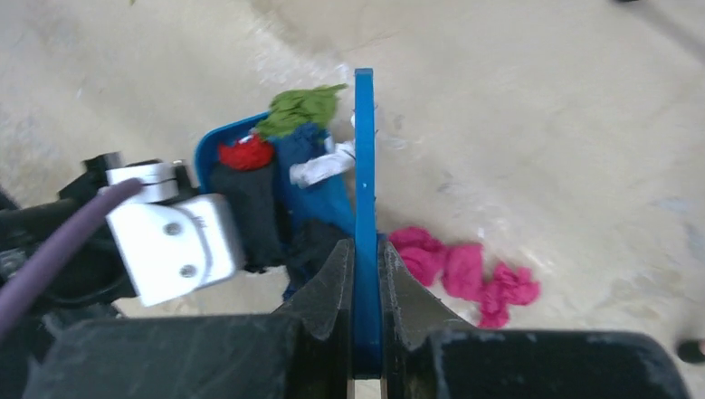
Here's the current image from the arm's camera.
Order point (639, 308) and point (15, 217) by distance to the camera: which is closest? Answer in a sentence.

When point (639, 308) and point (15, 217) are compared by distance to the camera, the closer is point (15, 217).

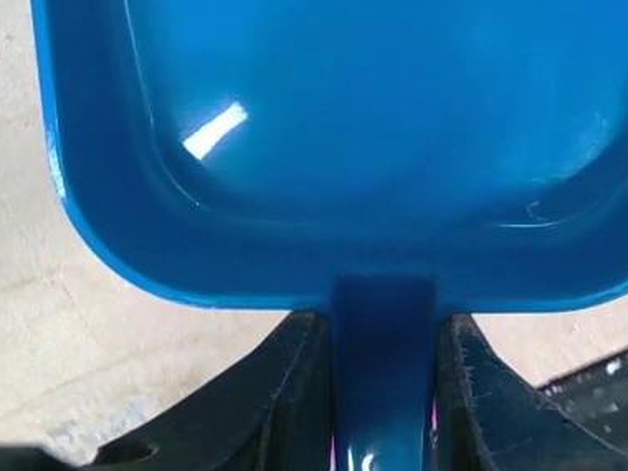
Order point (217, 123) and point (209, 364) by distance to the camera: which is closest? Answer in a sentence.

When point (217, 123) and point (209, 364) are compared by distance to the camera, the closer is point (217, 123).

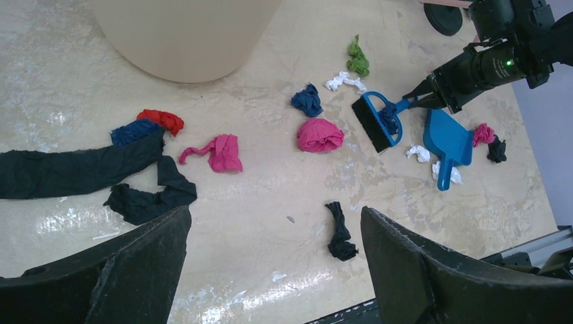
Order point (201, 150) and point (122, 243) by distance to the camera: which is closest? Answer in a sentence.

When point (201, 150) and point (122, 243) are compared by distance to the camera, the closer is point (122, 243).

